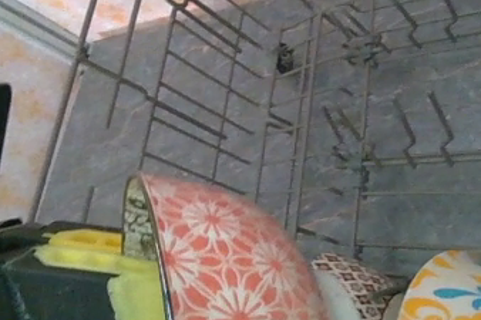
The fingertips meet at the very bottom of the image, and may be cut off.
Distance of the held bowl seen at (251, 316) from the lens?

16.0 cm, roughly.

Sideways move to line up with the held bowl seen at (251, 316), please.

Probably 0.2 cm to the left.

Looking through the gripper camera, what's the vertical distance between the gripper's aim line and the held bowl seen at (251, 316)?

Target offset 5.4 cm down.

